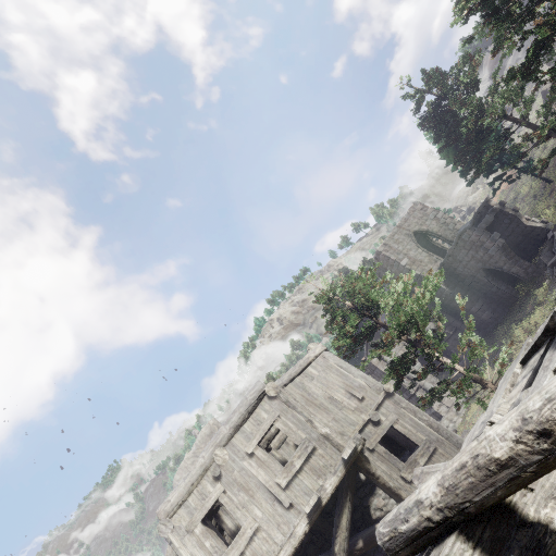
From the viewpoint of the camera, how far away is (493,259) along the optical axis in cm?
2219

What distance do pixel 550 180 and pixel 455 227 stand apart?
6.65 metres

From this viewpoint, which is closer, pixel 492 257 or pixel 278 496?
pixel 278 496

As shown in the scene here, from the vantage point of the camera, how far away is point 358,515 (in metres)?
10.5

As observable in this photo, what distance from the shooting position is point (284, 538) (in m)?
8.67

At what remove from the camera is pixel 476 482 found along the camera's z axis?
3080 mm

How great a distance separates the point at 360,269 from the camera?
15499mm

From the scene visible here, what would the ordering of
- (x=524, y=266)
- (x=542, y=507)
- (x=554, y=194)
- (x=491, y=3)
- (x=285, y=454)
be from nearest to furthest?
(x=542, y=507)
(x=491, y=3)
(x=285, y=454)
(x=524, y=266)
(x=554, y=194)

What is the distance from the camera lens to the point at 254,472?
30.9ft

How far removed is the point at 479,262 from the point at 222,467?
2095cm

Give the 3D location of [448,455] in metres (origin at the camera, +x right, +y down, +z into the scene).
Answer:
(5.21, 5.41, 10.97)

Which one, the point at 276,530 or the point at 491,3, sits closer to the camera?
the point at 276,530

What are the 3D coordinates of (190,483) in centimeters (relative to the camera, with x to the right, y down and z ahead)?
(-238, 559, 953)

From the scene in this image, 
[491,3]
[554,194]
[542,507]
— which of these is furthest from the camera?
[554,194]

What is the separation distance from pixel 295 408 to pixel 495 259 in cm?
1839

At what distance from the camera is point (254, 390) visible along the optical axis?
10.4m

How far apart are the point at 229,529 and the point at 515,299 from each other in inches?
868

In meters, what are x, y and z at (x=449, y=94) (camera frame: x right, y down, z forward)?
(9.60, -10.32, 19.63)

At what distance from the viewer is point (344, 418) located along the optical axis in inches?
464

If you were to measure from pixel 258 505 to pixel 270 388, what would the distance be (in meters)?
2.88

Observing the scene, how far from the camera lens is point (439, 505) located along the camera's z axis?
340 cm

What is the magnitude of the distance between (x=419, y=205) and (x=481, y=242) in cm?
864

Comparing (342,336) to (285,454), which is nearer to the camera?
(342,336)
